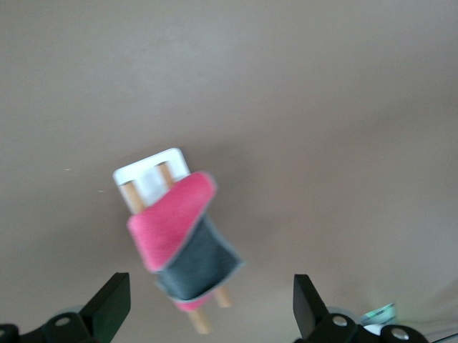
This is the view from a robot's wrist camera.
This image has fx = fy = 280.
What advance is still needed to bring the fingertips level with the towel seen at column 178, row 229? Tell me briefly. Answer: 0.173 metres in the pointing direction.
How far to the left or right of where the gripper is pointing is the towel seen at column 178, row 229? Tell me briefly. Answer: 0.054 metres to the left.
